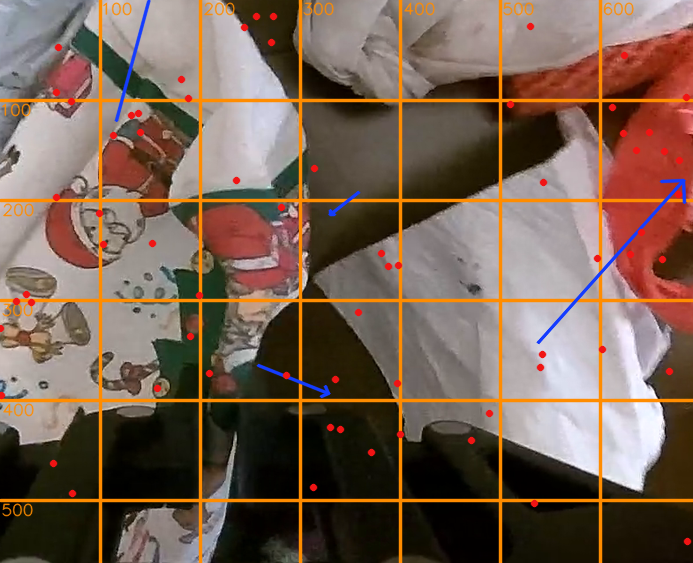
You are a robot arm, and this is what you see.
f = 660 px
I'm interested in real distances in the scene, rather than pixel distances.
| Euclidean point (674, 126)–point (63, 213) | 6.9in |
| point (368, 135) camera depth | 8.1in |
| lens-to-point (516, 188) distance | 6.7in |
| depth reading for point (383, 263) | 7.1in |
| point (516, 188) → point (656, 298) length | 2.3in |
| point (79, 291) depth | 6.9in |
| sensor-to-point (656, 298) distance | 7.2in |
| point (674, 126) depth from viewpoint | 6.8in |
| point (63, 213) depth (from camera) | 6.7in |
